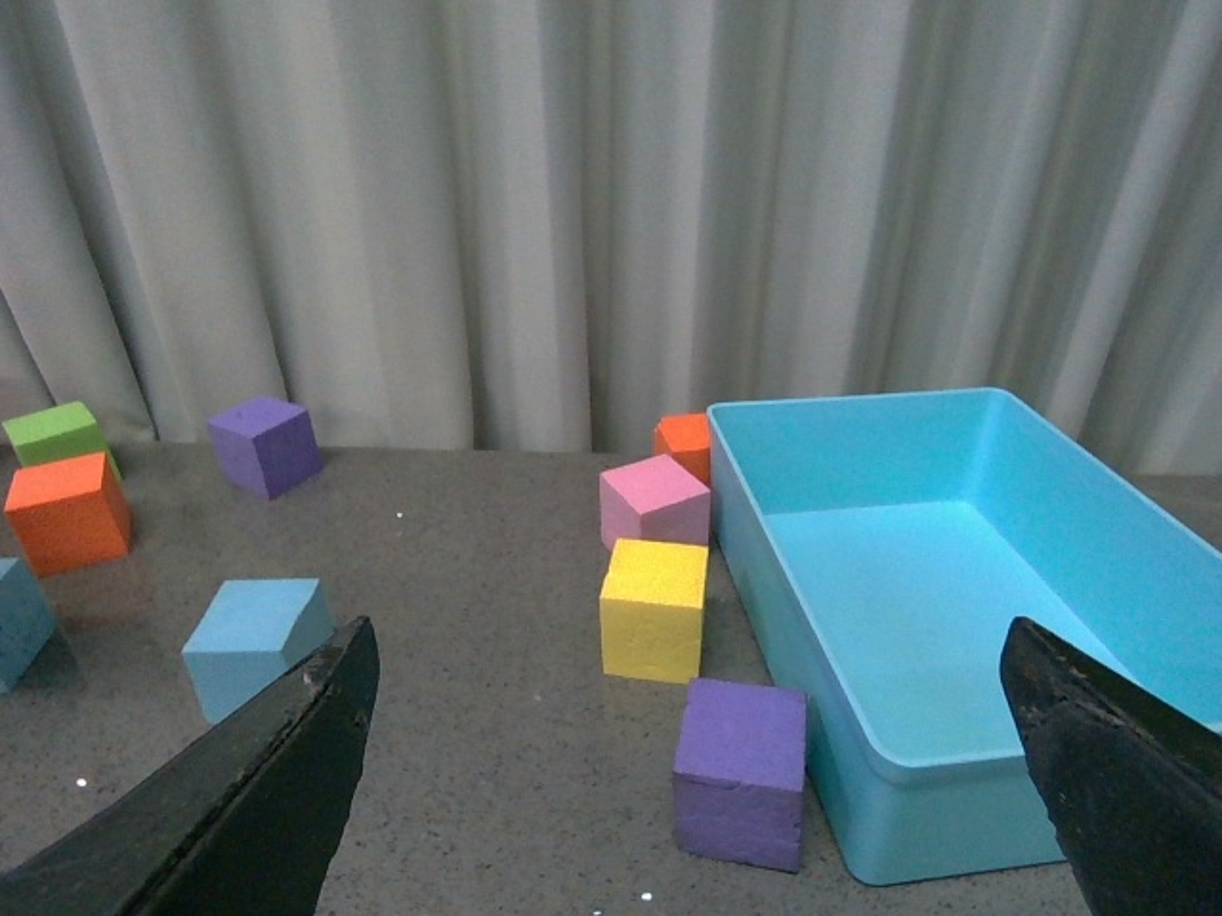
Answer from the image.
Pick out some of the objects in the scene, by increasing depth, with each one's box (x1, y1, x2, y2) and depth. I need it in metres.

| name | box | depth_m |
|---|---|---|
| purple cube | [672, 677, 806, 872] | 0.340 |
| light blue cube | [183, 578, 334, 723] | 0.413 |
| yellow cube | [600, 538, 708, 683] | 0.434 |
| light blue cube | [0, 557, 55, 693] | 0.483 |
| pink cube | [600, 454, 710, 550] | 0.527 |
| orange cube | [4, 452, 132, 576] | 0.549 |
| light blue plastic bin | [708, 389, 1222, 884] | 0.574 |
| orange cube | [653, 412, 712, 487] | 0.612 |
| green cube | [2, 401, 118, 477] | 0.623 |
| purple cube | [208, 397, 323, 500] | 0.628 |
| gray curtain | [0, 0, 1222, 473] | 0.639 |

